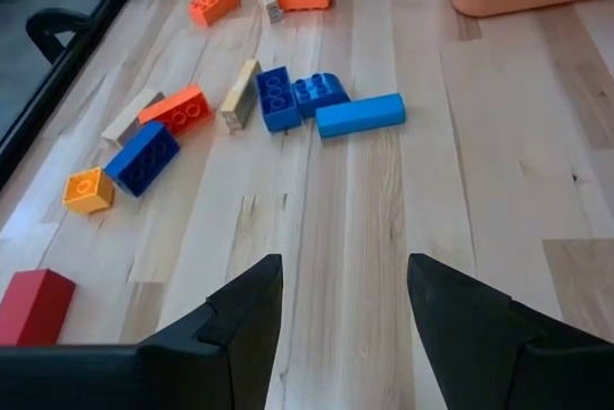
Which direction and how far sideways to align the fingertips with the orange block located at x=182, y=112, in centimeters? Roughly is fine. left by 14 centimeters
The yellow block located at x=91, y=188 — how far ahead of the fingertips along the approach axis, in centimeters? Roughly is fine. 21 centimeters
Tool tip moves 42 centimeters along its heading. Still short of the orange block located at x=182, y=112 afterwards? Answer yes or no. no
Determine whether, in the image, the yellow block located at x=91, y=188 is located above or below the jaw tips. above
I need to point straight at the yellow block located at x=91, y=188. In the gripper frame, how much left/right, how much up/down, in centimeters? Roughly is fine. left by 20 centimeters and down by 4 centimeters
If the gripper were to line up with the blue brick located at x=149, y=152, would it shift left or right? left
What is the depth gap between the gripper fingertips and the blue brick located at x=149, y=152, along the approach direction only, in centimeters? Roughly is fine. 23 centimeters
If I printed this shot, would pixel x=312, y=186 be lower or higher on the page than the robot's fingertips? higher
